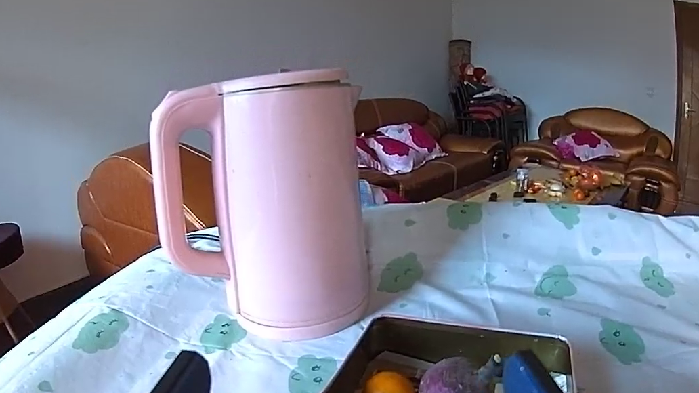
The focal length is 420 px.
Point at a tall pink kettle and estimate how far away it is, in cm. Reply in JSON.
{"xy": [285, 175], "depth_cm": 32.1}
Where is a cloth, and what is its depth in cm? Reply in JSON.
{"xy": [628, 286], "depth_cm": 40.0}
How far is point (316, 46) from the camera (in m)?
2.98
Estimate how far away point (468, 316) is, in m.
0.38
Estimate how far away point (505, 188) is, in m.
2.01
